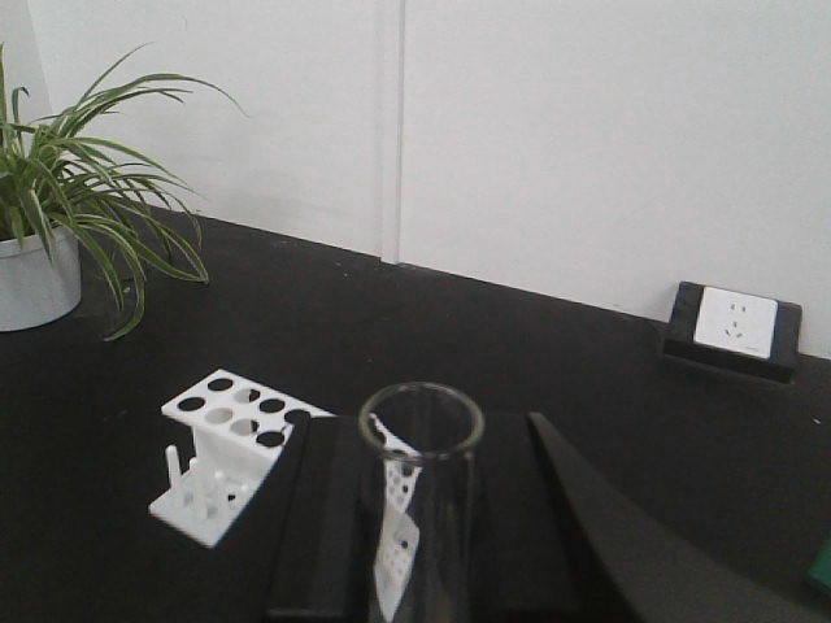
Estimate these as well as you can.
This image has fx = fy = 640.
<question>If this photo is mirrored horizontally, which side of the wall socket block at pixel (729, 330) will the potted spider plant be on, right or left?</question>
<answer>right</answer>
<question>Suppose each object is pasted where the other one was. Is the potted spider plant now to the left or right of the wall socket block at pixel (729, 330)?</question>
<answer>right</answer>
